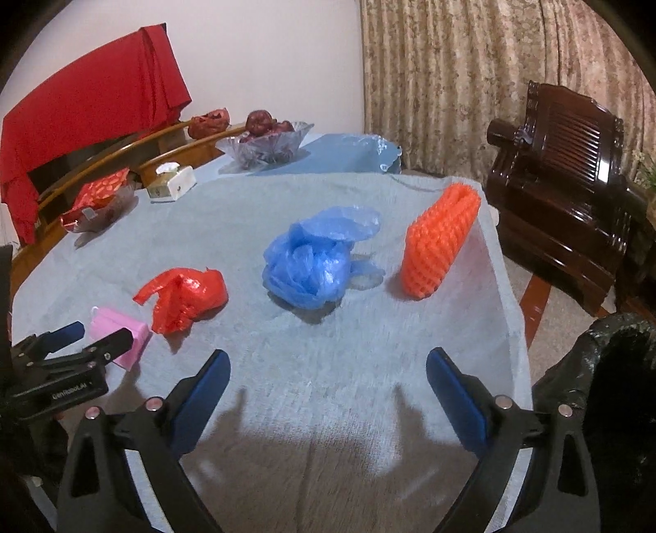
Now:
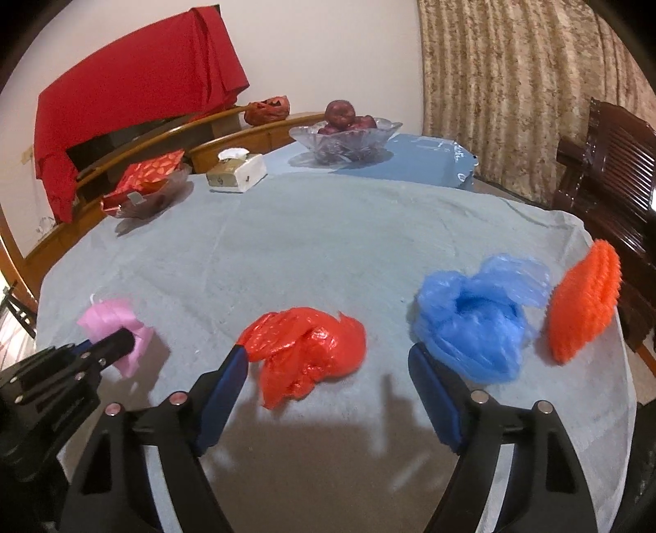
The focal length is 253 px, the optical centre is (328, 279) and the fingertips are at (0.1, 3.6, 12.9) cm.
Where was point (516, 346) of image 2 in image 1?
[325, 273]
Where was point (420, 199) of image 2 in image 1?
[308, 185]
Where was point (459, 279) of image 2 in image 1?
[293, 232]
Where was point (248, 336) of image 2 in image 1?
[142, 290]
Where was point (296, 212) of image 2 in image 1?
[209, 211]
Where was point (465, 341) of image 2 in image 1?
[284, 273]
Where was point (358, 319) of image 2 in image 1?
[220, 271]
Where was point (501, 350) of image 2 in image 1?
[309, 276]
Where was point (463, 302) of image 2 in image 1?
[294, 247]
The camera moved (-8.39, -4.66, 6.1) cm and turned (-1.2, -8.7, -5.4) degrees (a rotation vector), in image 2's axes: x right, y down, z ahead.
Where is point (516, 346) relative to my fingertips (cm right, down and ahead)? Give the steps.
Match in image 1: (325, 273)
Lens distortion: too large to triangulate
Depth ~ 11.2 cm
Right of the camera ~ 10.8 cm
Down from the camera ~ 3.8 cm
Offset = (right, down, depth) - fingertips = (10.8, 3.8, 11.2) - (0.1, 3.6, 12.9) = (10.7, 0.2, -1.7) cm
Would closing now pinch that exact spot? no
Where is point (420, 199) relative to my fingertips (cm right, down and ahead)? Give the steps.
Match in image 1: (308, 185)
Lens distortion: too large to triangulate
Depth ~ 31.6 cm
Right of the camera ~ 12.5 cm
Down from the camera ~ -11.0 cm
Offset = (right, down, depth) - fingertips = (12.5, -11.0, 31.6) - (0.1, 3.6, 12.9) = (12.4, -14.6, 18.7) cm
Would closing now pinch that exact spot? no
